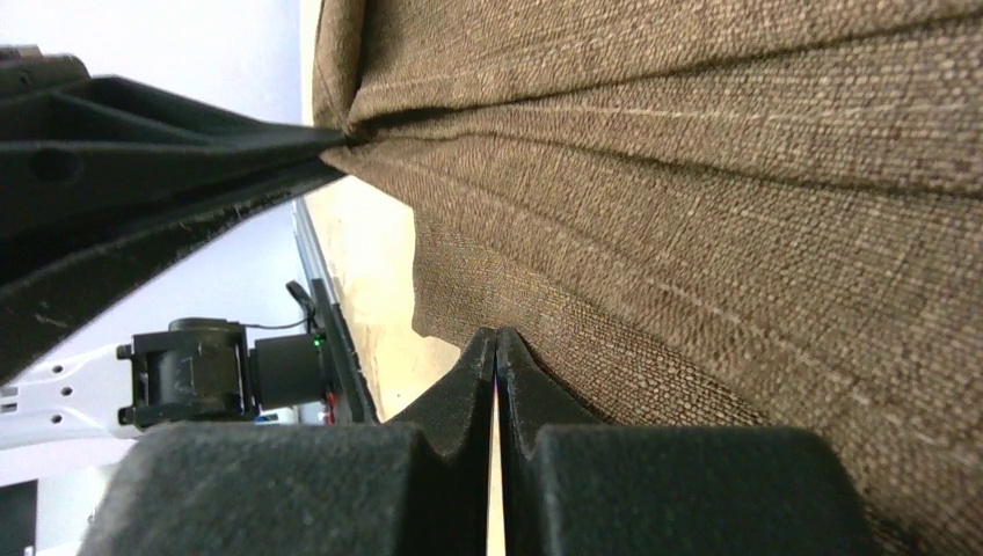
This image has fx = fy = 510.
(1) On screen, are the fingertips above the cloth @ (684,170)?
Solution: No.
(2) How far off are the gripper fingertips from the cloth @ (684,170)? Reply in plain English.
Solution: The distance from the fingertips to the cloth @ (684,170) is 81 mm.
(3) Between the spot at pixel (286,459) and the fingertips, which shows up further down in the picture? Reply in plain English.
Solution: The spot at pixel (286,459) is further down in the picture.
